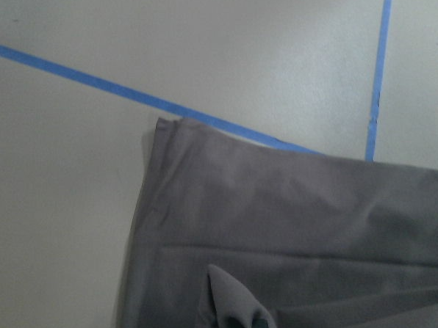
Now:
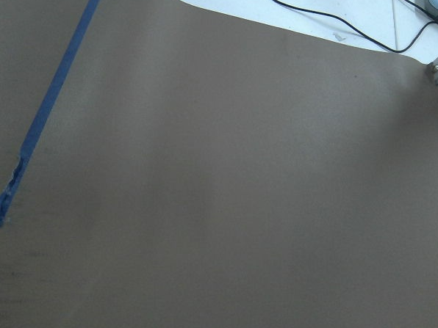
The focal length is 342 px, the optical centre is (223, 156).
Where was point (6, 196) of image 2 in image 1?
out of view
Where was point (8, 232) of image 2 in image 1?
out of view
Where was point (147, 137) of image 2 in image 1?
out of view
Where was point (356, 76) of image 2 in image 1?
out of view
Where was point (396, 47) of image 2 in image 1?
out of view
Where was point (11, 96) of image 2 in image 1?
out of view
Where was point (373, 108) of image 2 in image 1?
out of view
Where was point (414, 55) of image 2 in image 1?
out of view
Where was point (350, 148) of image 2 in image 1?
out of view
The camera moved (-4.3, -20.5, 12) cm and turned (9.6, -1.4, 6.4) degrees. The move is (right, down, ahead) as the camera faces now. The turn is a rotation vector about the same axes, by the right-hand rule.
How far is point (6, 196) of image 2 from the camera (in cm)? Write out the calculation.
Match in image 1: out of view, so can't triangulate
Depth ≈ 25.5 cm
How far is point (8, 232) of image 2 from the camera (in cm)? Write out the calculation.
Match in image 1: out of view, so can't triangulate
Depth ≈ 24.5 cm
